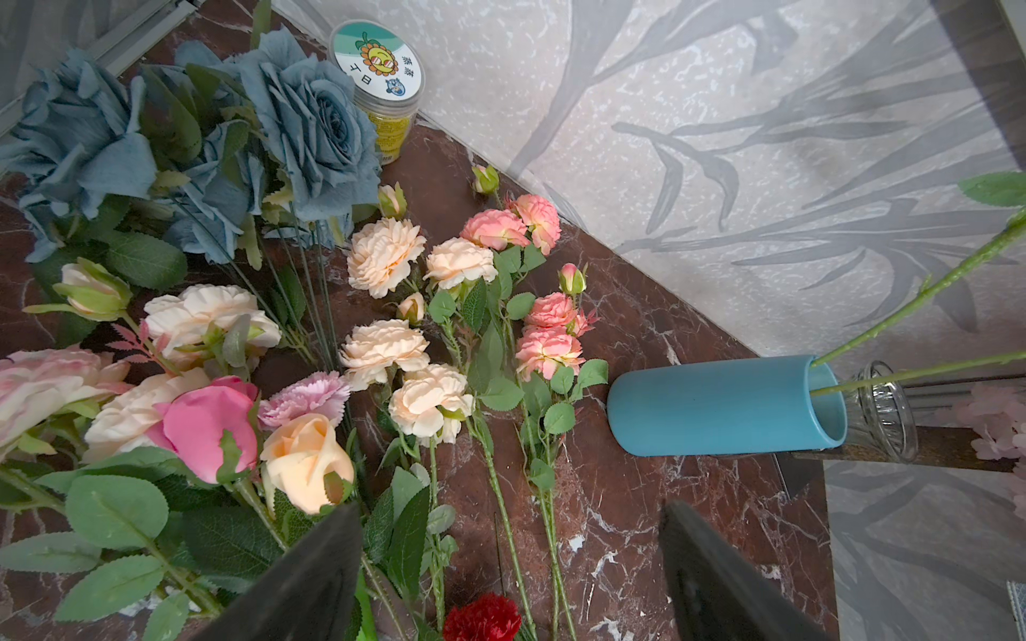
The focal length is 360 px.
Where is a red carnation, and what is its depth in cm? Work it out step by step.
Location: (489, 619)
Edge pixels: (447, 617), (520, 617)
Size in pixels = 520 - 447 = 73 px
Actual size ≈ 6.2 cm
Depth = focal length · actual size / size in pixels = 360 · 6.2 / 73 = 30.6 cm
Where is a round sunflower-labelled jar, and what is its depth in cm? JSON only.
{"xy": [379, 61], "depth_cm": 32.3}
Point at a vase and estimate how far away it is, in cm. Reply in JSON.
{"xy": [721, 406], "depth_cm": 33.7}
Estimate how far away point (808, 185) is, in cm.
41.3
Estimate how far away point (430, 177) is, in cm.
42.1
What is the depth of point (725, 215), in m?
0.476
